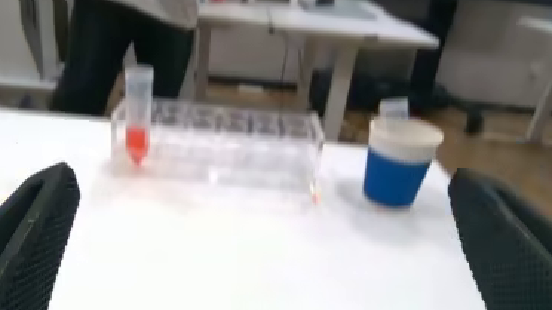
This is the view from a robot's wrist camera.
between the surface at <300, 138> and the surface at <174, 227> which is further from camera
The surface at <300, 138> is more distant.

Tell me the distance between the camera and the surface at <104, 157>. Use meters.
0.590 meters, roughly.

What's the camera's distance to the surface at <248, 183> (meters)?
Estimated at 0.574 meters.

